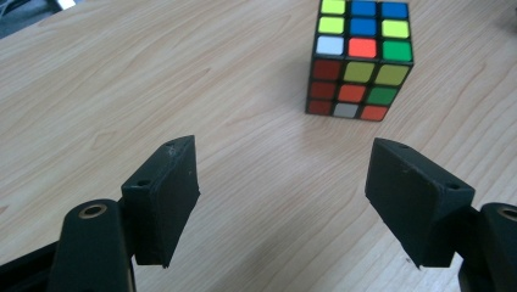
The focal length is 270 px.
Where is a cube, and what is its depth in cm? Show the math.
Position in the image: (361, 63)
Edges: (313, 53), (412, 64)
Apparent span = √((412 - 313)² + (64 - 53)²) = 100 px
Actual span ≈ 5.4 cm
Distance from the camera = focal length × actual span / apparent span = 270 × 5.4 / 100 = 14.6 cm
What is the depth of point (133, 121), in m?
0.208
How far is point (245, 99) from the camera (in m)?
0.210
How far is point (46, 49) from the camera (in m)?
0.259
